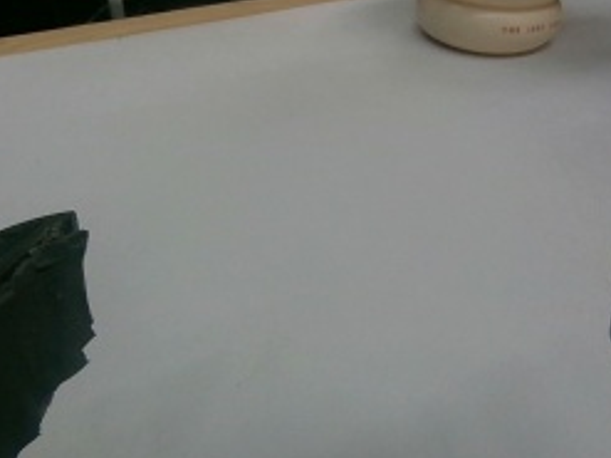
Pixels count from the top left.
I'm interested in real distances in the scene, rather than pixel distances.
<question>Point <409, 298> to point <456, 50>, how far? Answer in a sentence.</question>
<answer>The actual distance between point <409, 298> and point <456, 50> is close to 9.5 in.</answer>
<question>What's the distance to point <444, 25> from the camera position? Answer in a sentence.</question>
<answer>From the viewpoint of this photo, point <444, 25> is 14.6 in away.</answer>
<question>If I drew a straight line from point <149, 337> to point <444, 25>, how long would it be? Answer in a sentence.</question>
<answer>The direct distance between point <149, 337> and point <444, 25> works out to 11.7 in.</answer>
